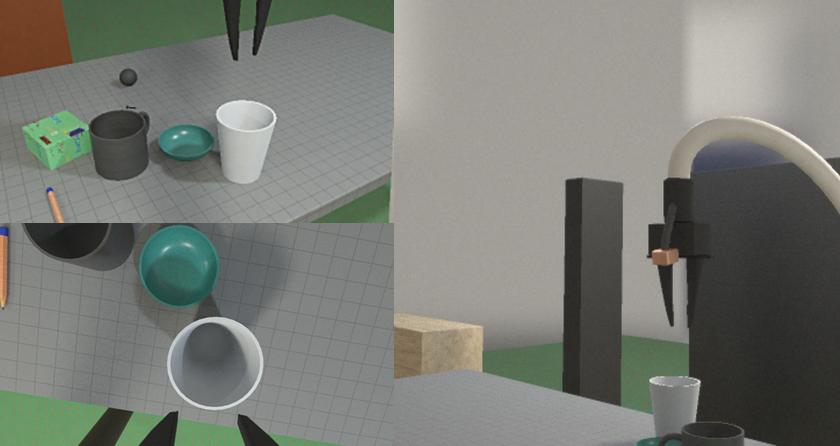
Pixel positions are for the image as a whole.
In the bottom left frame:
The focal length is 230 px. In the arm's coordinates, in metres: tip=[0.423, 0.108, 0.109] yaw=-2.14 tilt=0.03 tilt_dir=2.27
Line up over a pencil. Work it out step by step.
Pencil: pixel (4, 265)
Where the gripper would land: (201, 342)
Error right in the image ≈ -0.268 m
Error up in the image ≈ 0.090 m
Image right, in the arm's axes = (cos(yaw), sin(yaw)) = (cos(-2.14), sin(-2.14)) = (-0.539, -0.842)
Image up, in the arm's axes = (-sin(yaw), cos(yaw)) = (0.842, -0.539)
Move = error right · image right + error up · image up = -0.268 · (-0.539, -0.842) + 0.090 · (0.842, -0.539) = (0.220, 0.177) m
Goal = tip + move = (0.423, 0.108) + (0.220, 0.177) = (0.643, 0.285) m
Length of the move = √(0.220² + 0.177²) = 0.282 m
Lined up before moving (within 0.02 m)? 0.282 ≥ 0.02, so no
